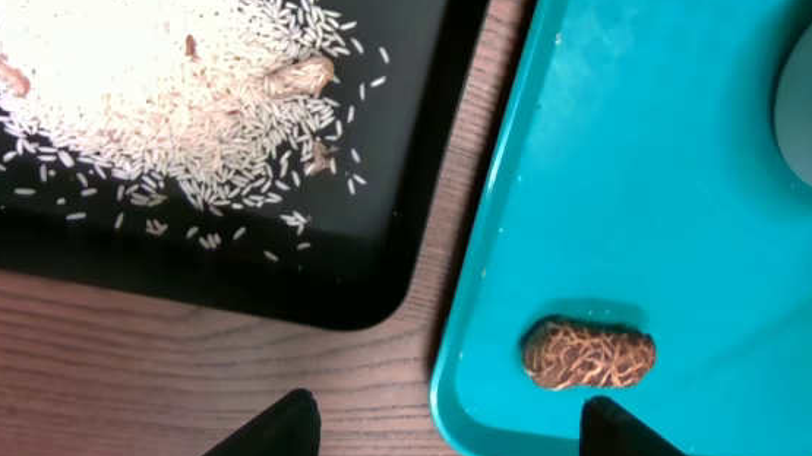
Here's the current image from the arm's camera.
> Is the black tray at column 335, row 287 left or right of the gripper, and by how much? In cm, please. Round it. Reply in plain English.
Seen from the wrist camera, the black tray at column 335, row 287 is offset from the fingertips by 5 cm left.
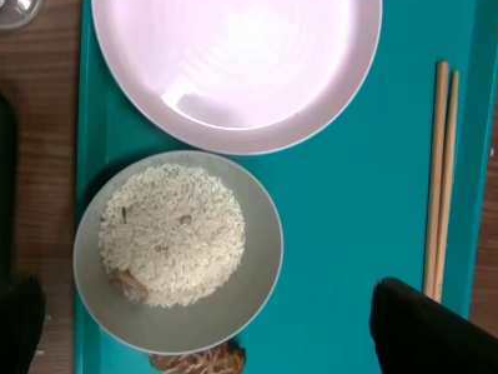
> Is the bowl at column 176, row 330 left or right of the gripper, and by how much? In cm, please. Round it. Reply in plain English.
Seen from the wrist camera, the bowl at column 176, row 330 is offset from the fingertips by 2 cm left.
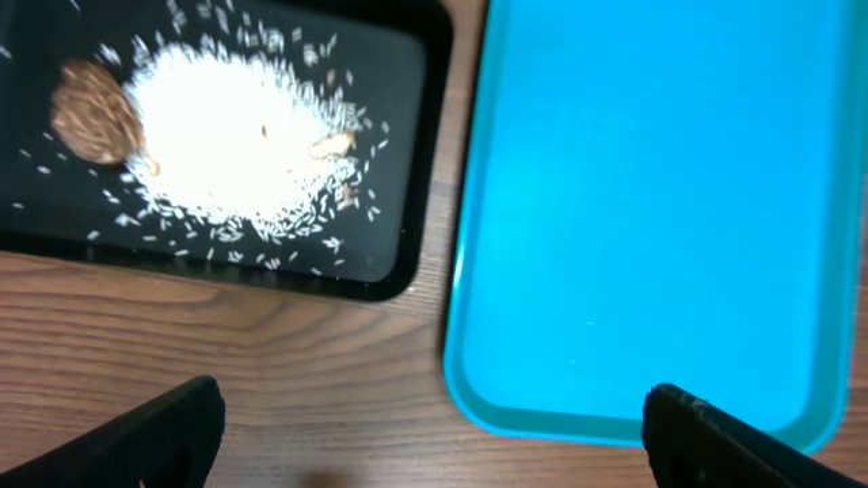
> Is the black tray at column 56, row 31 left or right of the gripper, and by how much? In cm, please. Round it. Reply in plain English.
Seen from the wrist camera, the black tray at column 56, row 31 is offset from the fingertips by 22 cm left.
